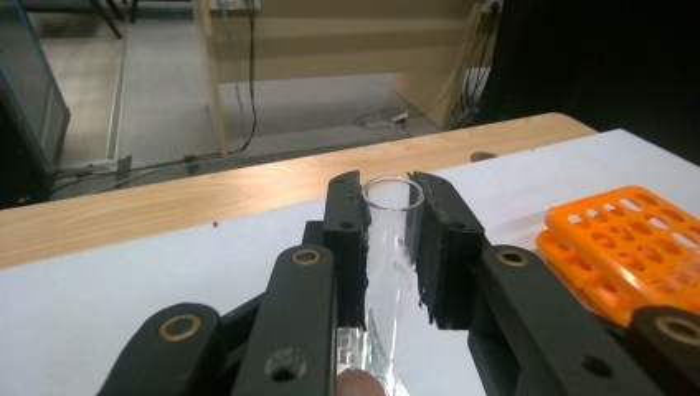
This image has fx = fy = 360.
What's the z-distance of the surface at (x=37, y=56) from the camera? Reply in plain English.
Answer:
The camera is separated from the surface at (x=37, y=56) by 54.4 in.
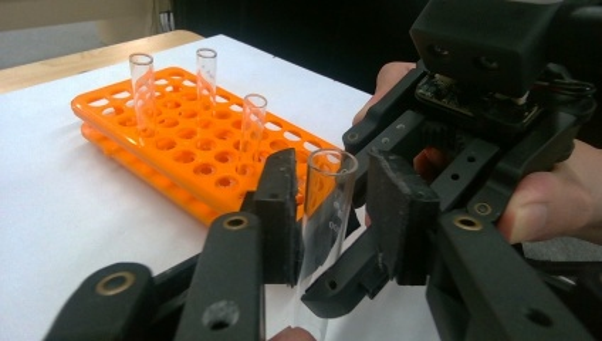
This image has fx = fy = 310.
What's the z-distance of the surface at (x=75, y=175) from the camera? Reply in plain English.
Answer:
The camera is separated from the surface at (x=75, y=175) by 10.7 in.
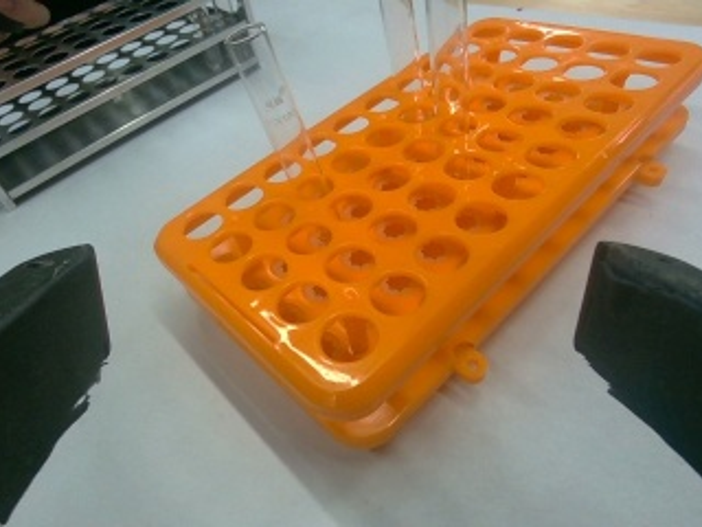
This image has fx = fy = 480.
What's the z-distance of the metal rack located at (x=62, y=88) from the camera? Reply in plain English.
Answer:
The camera is separated from the metal rack located at (x=62, y=88) by 13.7 in.
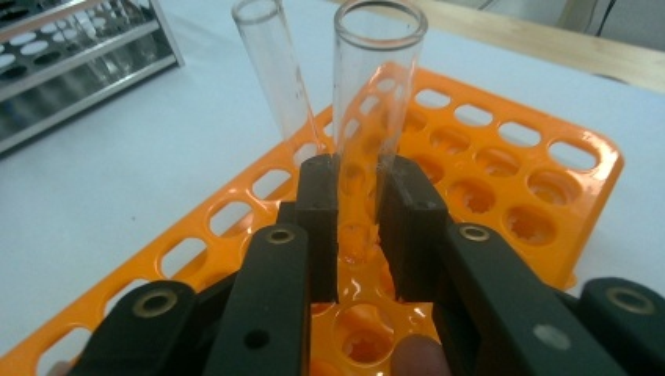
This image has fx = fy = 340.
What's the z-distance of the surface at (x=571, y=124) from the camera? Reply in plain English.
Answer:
The camera is separated from the surface at (x=571, y=124) by 6.0 in.
